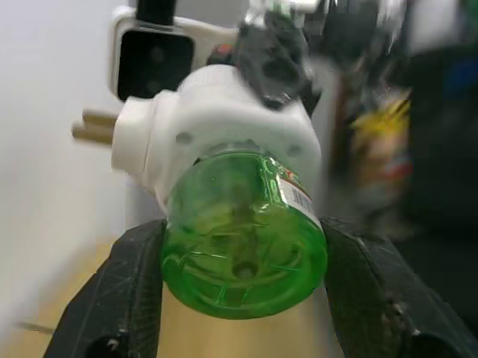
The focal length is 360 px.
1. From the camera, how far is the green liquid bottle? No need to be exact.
85 millimetres
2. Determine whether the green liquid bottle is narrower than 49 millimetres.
yes
